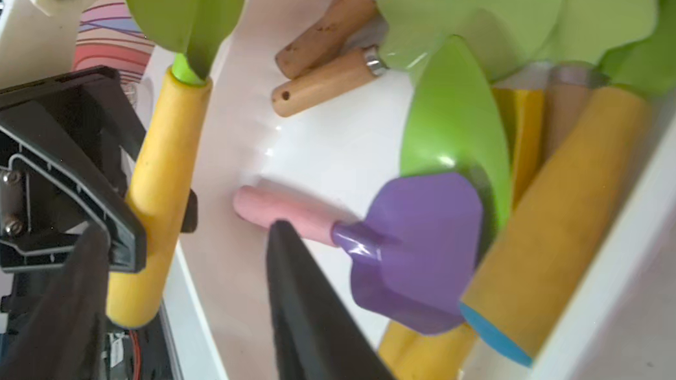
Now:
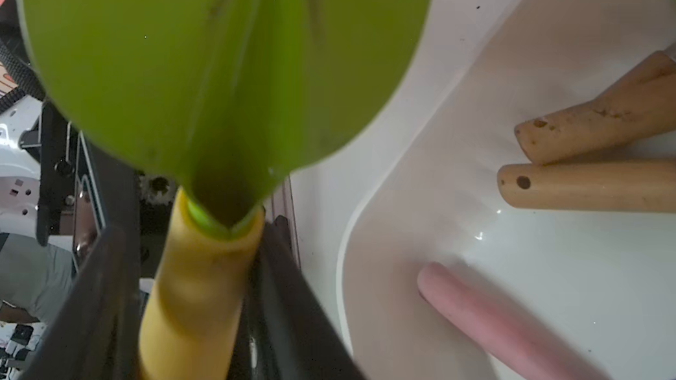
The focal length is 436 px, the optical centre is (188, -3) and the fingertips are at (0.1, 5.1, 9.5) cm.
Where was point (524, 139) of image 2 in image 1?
[281, 62]
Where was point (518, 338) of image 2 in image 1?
[299, 212]
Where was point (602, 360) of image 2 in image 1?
[344, 201]
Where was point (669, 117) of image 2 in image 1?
[352, 22]
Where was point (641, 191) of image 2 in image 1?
[347, 75]
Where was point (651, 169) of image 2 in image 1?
[349, 58]
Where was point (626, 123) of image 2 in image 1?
[333, 32]
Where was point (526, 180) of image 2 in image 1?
[287, 93]
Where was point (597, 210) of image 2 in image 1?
[327, 99]
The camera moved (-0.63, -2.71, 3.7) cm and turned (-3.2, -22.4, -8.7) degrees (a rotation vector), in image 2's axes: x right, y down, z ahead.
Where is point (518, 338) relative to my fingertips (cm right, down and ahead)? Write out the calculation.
Same point in image 1: (299, 212)
Lens distortion: small
With the camera's turn undone = (299, 212) rotated by (3.2, 22.4, 8.7) degrees = (463, 249)
Parallax in y = 249 - 338 = -89 px
Pixels from centre = 249 - (-3) = 252 px
Depth = (focal length * move down - pixels from centre * move ahead) / parallax = (436 * (-2.71) - 252 * 3.7) / (-89) = (-1181.56 - 932.4) / (-89) = -2113.96 / (-89) = 23.8 cm
Right of the camera ~ 18.1 cm
Down from the camera ~ 17.4 cm
Offset = (right, down, depth) - fingertips = (18.1, 17.4, 23.8) - (0.1, 5.1, 9.5) = (18.0, 12.3, 14.3) cm
If I closed now, would that point be between the fingertips? no
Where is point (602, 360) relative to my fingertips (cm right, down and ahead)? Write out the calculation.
Same point in image 1: (344, 201)
Lens distortion: small
With the camera's turn undone = (344, 201) rotated by (3.2, 22.4, 8.7) degrees = (528, 257)
Parallax in y = 257 - 360 = -103 px
Pixels from centre = 257 - (-3) = 260 px
Depth = (focal length * move down - pixels from centre * move ahead) / parallax = (436 * (-2.71) - 260 * 3.7) / (-103) = (-1181.56 - 962) / (-103) = -2143.56 / (-103) = 20.8 cm
Right of the camera ~ 19.9 cm
Down from the camera ~ 16.1 cm
Offset = (right, down, depth) - fingertips = (19.9, 16.1, 20.8) - (0.1, 5.1, 9.5) = (19.8, 11.0, 11.3) cm
If I closed now, would that point be between the fingertips? no
